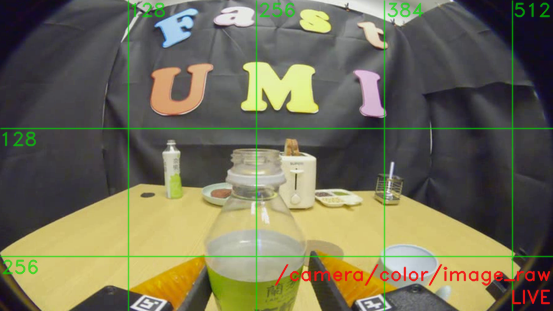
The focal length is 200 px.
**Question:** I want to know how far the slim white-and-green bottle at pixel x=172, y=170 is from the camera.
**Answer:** About 533 millimetres from the camera.

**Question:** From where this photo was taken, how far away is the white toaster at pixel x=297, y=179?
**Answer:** The depth is 511 millimetres.

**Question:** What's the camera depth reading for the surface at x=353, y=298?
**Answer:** Roughly 70 millimetres.

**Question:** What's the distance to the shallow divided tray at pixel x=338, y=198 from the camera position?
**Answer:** Close to 588 millimetres.

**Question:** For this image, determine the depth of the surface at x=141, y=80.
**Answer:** Its depth is about 689 millimetres.

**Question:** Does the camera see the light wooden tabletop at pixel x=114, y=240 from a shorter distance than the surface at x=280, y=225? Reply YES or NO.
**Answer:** NO

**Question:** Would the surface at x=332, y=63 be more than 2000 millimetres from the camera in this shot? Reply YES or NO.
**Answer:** NO

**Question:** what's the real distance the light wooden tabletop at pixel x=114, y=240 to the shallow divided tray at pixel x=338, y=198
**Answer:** 612 millimetres or so.

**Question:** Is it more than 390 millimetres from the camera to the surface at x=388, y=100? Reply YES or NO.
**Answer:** YES

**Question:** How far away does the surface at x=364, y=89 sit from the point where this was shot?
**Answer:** Somewhere near 837 millimetres.

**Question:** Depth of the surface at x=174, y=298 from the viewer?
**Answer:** I'd say 65 millimetres.

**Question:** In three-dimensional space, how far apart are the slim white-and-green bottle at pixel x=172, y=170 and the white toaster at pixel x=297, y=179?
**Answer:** About 372 millimetres, straight-line.

